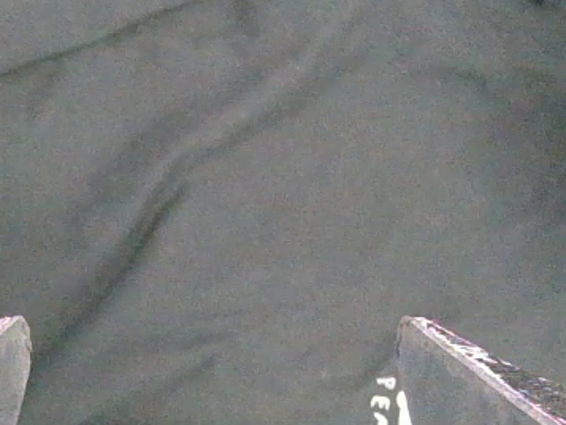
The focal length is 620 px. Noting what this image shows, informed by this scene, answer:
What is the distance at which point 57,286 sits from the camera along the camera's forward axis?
269 mm

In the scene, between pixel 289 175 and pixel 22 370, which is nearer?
pixel 22 370

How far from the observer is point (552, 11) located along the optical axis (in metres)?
0.380

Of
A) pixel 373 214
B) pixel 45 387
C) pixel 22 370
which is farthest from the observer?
pixel 373 214

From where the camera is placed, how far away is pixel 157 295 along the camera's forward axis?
27.9cm

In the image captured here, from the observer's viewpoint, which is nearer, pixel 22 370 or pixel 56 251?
pixel 22 370

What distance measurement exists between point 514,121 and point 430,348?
26.0 cm

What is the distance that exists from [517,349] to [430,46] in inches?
6.62

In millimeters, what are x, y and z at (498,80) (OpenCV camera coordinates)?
(117, -71, 359)

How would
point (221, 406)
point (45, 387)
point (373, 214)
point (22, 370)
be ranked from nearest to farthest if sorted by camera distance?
point (22, 370)
point (45, 387)
point (221, 406)
point (373, 214)

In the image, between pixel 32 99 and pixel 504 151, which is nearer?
pixel 32 99

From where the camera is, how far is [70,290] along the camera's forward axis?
0.885ft

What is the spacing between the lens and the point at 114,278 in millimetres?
276

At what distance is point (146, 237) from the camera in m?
0.286

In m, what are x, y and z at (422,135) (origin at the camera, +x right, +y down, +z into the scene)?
(0.072, -0.039, 0.340)

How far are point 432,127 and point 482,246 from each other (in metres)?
0.069

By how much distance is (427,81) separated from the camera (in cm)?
34.5

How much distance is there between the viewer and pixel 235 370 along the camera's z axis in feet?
0.947

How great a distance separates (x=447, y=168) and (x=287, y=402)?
0.489 ft

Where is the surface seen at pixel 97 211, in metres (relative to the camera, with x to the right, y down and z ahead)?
(-0.086, 0.000, 0.280)

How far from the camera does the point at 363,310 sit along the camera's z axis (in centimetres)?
31.5

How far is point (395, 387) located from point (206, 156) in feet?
0.491

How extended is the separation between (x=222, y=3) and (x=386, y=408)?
0.219 m
